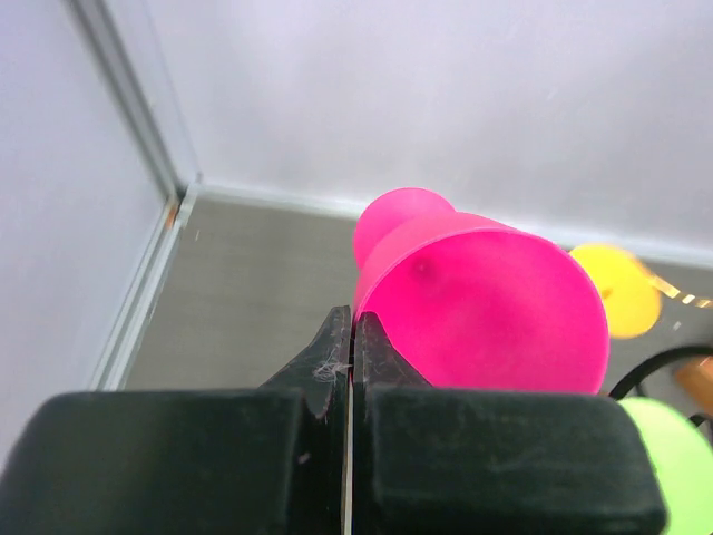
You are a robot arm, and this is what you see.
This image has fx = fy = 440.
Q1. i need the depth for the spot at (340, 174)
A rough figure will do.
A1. 62 centimeters

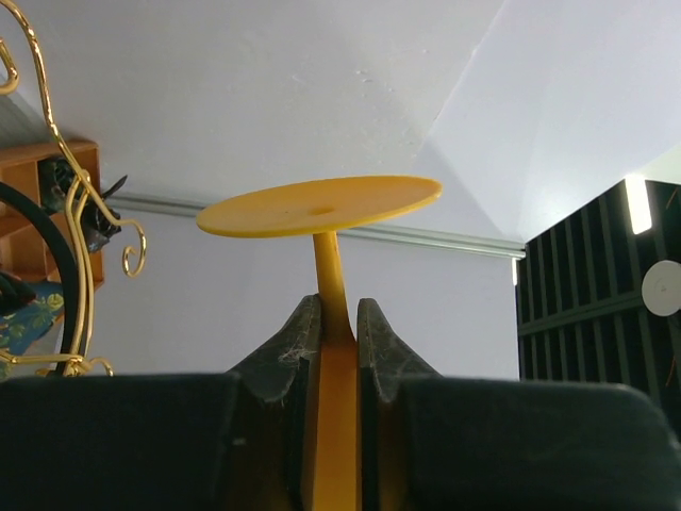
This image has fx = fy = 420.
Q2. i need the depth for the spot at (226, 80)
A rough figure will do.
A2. 53 centimeters

